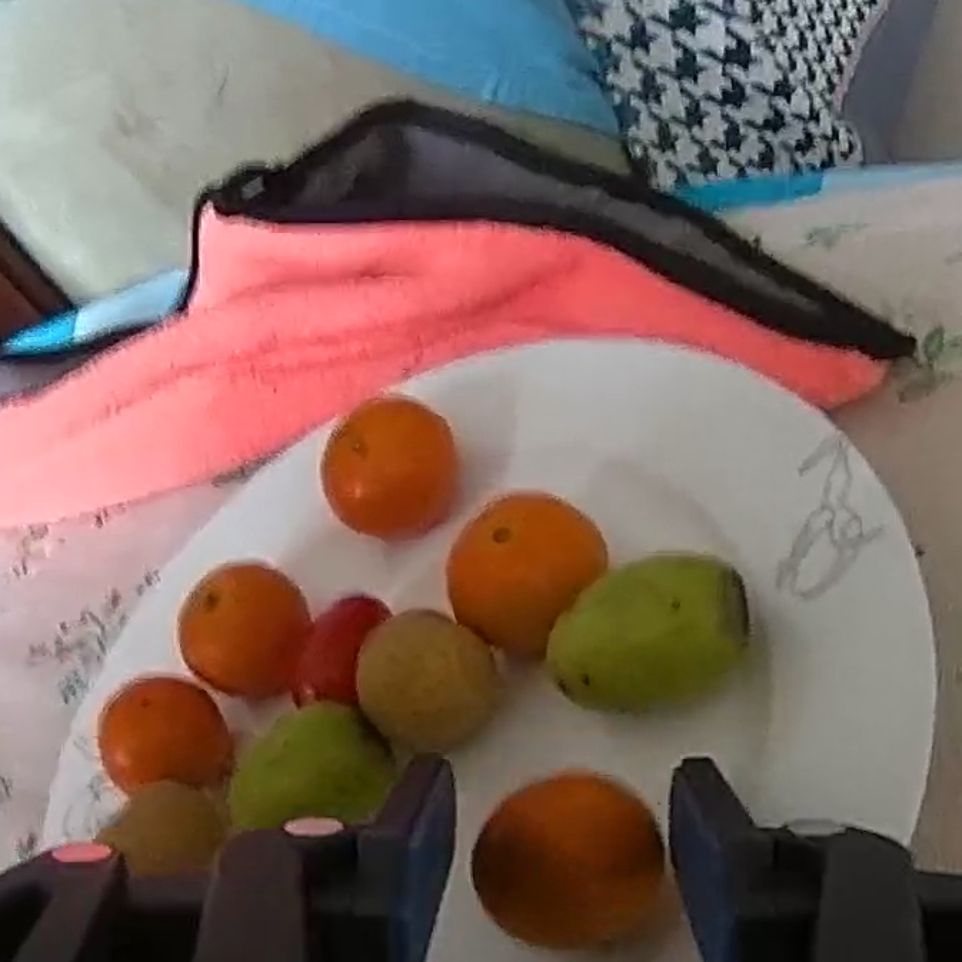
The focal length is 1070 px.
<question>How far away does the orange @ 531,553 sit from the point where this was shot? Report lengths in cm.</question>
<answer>20.8</answer>
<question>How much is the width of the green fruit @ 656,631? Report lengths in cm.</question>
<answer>2.6</answer>
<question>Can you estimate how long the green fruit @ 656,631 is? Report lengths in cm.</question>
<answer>3.8</answer>
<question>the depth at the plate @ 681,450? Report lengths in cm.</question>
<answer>23.0</answer>
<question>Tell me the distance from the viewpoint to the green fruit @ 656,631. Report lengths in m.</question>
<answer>0.185</answer>
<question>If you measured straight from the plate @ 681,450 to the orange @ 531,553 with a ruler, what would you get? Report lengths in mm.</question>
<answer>45</answer>
